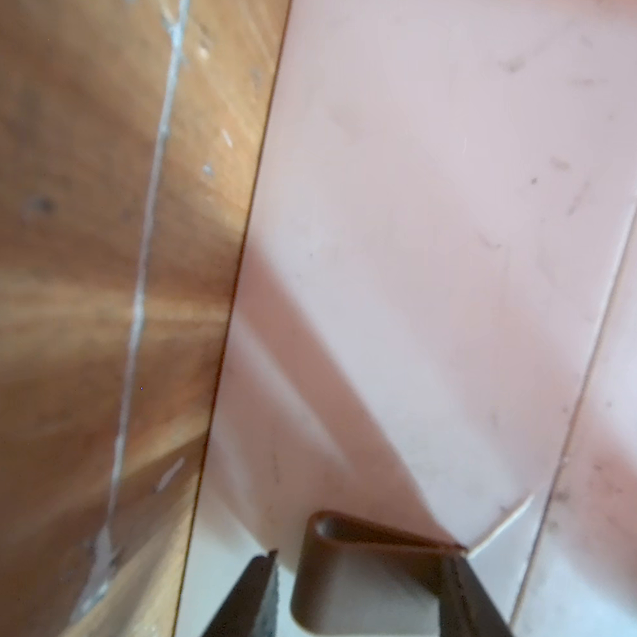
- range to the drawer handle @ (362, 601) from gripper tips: 0.8cm
